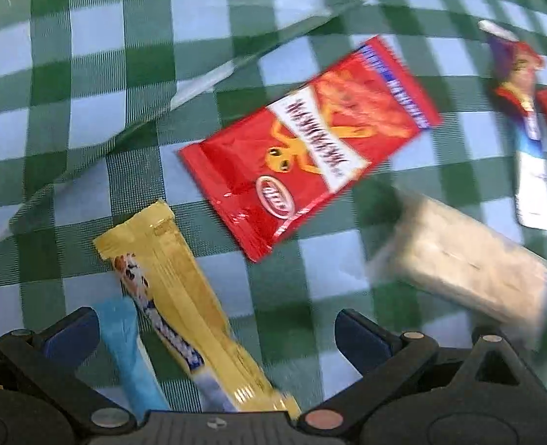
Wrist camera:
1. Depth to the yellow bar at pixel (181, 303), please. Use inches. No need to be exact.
6 in
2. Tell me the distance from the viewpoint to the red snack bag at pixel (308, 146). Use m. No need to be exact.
0.17 m
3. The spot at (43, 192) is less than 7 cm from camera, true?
no
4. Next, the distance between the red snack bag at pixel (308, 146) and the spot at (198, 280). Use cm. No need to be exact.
8 cm
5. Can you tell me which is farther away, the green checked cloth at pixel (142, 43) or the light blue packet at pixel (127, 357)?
the green checked cloth
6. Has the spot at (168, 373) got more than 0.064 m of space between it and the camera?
yes
